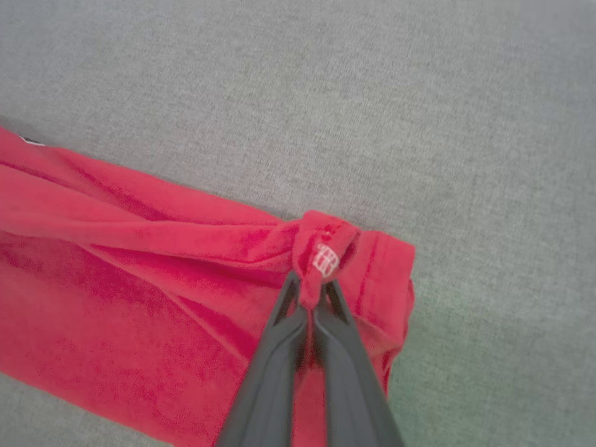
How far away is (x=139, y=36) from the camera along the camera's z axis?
22.9cm

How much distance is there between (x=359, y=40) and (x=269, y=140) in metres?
0.102

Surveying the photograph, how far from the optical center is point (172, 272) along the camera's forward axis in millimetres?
155

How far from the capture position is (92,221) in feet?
0.511

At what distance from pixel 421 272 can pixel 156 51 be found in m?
0.233

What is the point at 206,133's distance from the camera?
0.192 m

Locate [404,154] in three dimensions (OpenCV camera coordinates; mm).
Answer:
(62, -40, 179)

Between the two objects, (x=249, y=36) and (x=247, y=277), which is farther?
(x=249, y=36)

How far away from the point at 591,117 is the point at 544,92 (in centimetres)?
3.2

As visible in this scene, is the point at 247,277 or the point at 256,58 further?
the point at 256,58

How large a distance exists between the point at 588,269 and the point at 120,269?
0.248 m

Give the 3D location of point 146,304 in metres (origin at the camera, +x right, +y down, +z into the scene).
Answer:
(-0.079, 0.042, 0.161)

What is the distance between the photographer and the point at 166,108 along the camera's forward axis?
0.659ft

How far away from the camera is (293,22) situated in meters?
0.223

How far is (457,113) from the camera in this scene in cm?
18.7

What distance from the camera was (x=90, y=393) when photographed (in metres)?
0.153

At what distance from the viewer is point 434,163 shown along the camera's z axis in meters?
0.177

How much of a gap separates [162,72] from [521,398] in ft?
0.925

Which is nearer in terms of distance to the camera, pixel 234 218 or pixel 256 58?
pixel 234 218

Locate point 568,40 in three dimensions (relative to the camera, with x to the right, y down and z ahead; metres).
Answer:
(0.198, -0.134, 0.212)

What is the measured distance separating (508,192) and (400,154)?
6.3 centimetres
